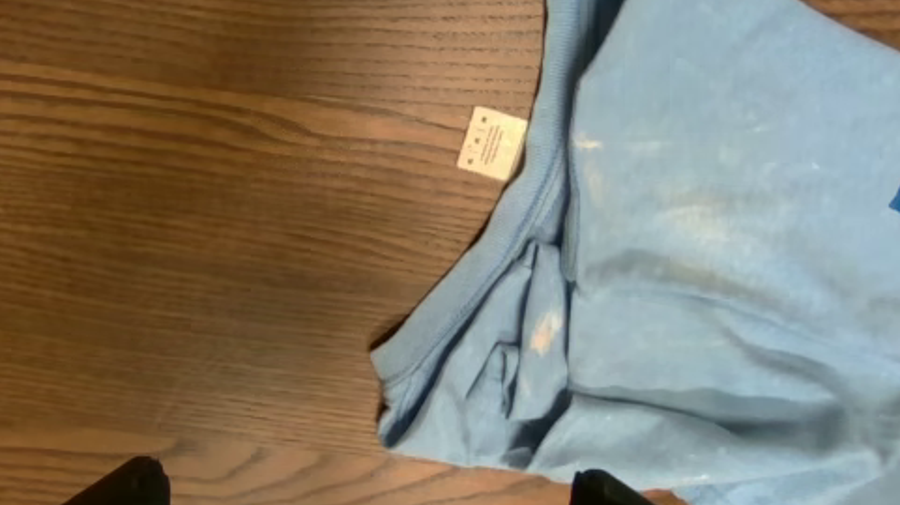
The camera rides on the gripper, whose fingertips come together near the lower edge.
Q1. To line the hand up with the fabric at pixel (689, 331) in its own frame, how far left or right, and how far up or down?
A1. To center the fabric at pixel (689, 331) on the tool axis, the gripper moves 5.7 in right and 2.9 in down.

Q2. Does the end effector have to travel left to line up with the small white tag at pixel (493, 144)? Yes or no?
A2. No

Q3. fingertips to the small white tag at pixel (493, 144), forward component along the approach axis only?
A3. 7.1 in along the approach axis.

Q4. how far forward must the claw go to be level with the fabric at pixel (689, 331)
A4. It's 6.6 in.

